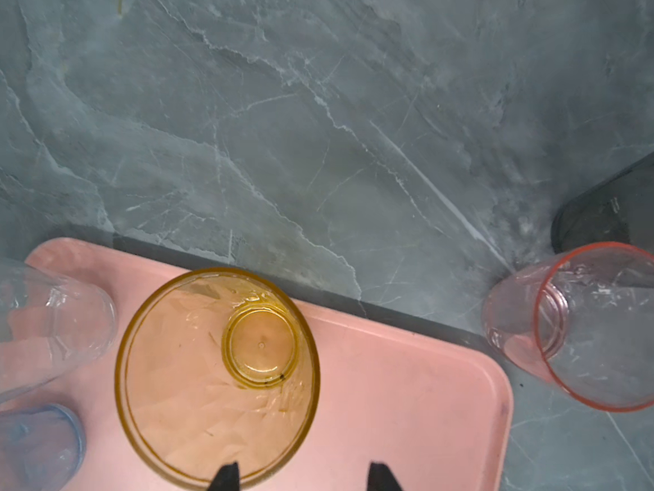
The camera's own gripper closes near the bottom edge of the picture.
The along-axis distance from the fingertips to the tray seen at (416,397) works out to 15.4 centimeters.
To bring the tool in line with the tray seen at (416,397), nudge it right.
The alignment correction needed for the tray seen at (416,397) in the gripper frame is 9.2 centimeters to the right and 11.9 centimeters down.
